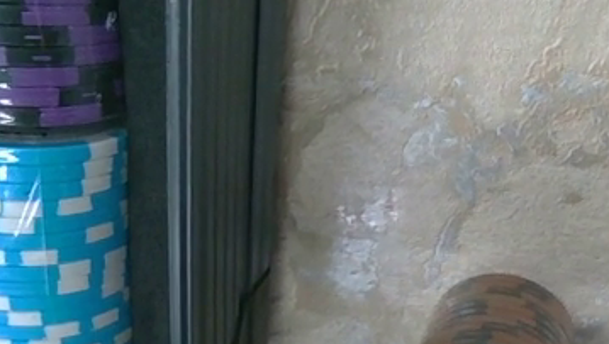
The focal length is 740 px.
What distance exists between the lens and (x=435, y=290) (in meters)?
0.194

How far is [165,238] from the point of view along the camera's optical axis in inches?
5.99

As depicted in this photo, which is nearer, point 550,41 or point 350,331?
point 550,41

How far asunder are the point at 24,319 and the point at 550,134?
0.390 feet

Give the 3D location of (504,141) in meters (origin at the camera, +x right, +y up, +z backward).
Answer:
(0.048, 0.008, -0.174)

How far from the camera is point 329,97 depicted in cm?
18.7

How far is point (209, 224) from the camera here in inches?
6.16

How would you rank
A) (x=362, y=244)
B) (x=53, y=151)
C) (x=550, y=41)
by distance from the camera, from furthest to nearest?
(x=362, y=244) → (x=550, y=41) → (x=53, y=151)

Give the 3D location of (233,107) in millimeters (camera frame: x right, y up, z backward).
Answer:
(-14, 13, -158)

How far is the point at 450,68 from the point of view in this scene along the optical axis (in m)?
0.174

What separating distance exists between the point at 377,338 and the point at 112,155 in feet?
0.310

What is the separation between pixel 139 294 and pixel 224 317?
2.4 cm

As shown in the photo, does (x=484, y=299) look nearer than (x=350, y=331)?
Yes

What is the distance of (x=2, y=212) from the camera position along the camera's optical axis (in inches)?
5.57

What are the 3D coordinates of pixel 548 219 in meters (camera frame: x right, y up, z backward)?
(0.061, -0.011, -0.176)

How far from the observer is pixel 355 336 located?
20.7 cm

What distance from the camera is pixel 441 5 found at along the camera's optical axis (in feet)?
0.558

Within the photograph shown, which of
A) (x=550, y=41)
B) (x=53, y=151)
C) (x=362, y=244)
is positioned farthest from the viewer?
(x=362, y=244)

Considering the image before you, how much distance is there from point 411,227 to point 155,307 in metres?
0.068

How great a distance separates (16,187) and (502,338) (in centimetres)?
10.2

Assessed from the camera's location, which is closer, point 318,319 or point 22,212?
point 22,212

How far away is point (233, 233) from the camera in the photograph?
0.170 meters

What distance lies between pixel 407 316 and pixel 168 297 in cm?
7.1
